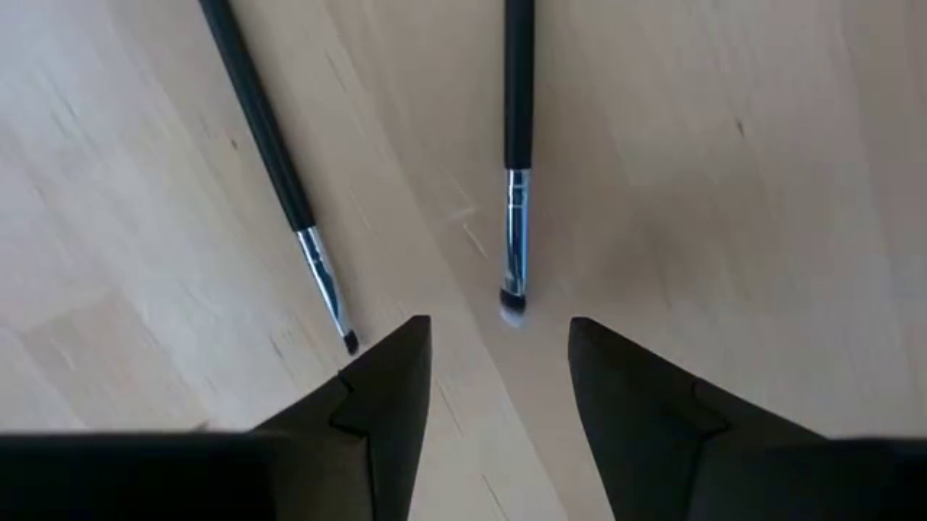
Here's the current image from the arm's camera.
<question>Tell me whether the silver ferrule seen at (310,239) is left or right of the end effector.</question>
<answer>left</answer>
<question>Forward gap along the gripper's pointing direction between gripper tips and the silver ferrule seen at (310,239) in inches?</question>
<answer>0.7</answer>
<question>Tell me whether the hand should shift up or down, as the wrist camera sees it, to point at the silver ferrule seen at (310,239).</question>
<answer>up</answer>
